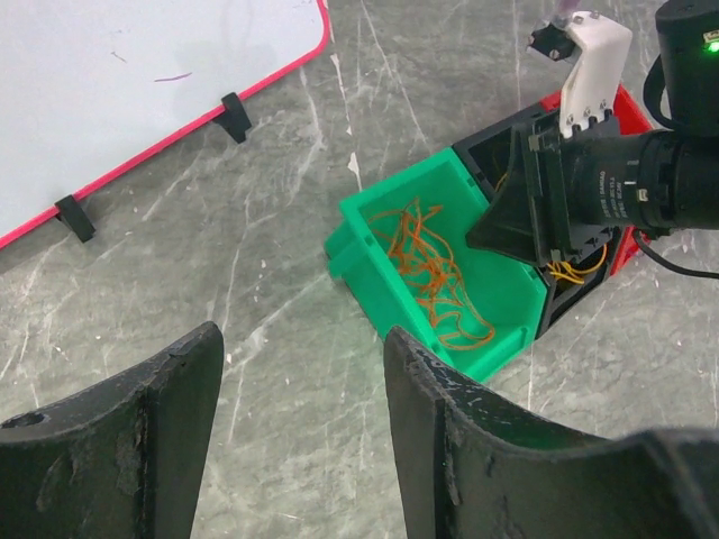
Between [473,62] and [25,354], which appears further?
[473,62]

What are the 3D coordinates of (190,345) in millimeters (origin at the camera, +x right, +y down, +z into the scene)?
(-41, 18, 115)

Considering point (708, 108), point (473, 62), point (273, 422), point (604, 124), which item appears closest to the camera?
point (708, 108)

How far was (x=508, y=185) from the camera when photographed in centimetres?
34.9

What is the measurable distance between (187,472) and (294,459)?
0.272m

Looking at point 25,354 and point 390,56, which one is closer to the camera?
point 25,354

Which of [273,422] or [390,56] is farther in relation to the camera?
[390,56]

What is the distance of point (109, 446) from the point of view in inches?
2.64

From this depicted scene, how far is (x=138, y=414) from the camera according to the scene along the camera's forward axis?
0.078 metres

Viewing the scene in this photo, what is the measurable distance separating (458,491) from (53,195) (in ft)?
1.153

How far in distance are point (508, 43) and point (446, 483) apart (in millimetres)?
627

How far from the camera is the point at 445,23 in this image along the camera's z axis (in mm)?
570

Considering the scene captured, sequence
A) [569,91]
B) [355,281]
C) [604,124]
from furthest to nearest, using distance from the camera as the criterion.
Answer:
1. [355,281]
2. [604,124]
3. [569,91]

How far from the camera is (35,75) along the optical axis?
300 mm

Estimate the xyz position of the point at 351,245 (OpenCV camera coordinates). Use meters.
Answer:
(-0.007, -0.018, 0.370)

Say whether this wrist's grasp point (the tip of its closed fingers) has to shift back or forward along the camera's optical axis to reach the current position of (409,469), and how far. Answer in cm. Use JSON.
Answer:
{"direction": "back", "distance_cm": 4.1}

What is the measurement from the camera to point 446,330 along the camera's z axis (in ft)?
1.395

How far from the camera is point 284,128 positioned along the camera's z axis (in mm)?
448

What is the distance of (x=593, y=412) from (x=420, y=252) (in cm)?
23.1

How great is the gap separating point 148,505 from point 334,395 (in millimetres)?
310

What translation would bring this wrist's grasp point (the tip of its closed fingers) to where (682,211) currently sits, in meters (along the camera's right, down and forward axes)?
(0.196, -0.050, 0.132)

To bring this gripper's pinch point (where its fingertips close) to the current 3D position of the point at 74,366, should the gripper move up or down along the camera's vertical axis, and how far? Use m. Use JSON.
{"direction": "down", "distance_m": 0.050}

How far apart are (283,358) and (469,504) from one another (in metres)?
0.326

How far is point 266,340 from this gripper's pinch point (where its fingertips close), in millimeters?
243

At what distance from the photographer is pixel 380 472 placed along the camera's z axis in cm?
38.2

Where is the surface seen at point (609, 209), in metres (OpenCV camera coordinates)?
(0.152, -0.037, 0.307)

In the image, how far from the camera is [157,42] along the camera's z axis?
34.3 centimetres
